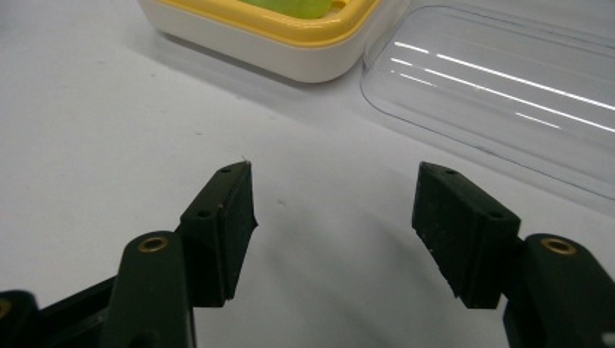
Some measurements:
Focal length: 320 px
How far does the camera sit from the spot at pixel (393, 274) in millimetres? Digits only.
109
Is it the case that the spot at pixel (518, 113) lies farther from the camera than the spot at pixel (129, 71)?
no
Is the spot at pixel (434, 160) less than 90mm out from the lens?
no
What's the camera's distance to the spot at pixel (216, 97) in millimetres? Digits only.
158
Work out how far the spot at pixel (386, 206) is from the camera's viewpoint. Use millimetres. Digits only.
123
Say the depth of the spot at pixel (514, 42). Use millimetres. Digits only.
165
